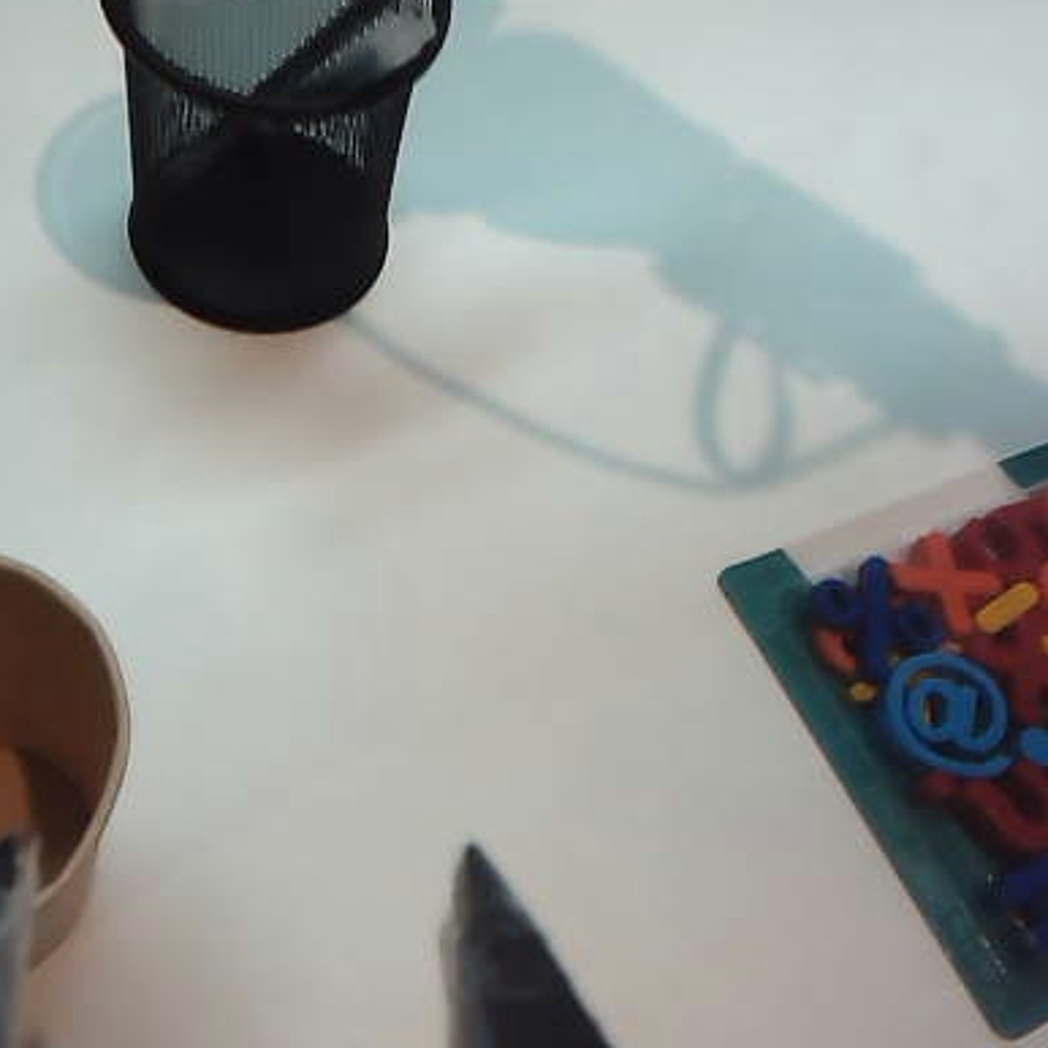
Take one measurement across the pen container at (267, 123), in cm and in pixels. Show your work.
Real size ≈ 7.3 cm
Opposite edges: (128, 100), (408, 100)
Size in the image = 408 − 128 = 280 px
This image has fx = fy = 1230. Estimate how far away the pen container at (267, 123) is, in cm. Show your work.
Distance from the camera = focal length × real size ÷ size in the image = 1230 × 7.3 ÷ 280 = 32.1 cm
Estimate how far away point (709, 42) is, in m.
0.47
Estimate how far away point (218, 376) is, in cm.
36.8
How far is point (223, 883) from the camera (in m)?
0.29
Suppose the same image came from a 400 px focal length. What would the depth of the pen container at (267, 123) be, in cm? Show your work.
Distance from the camera = focal length × real size ÷ size in the image = 400 × 7.3 ÷ 280 = 10.4 cm
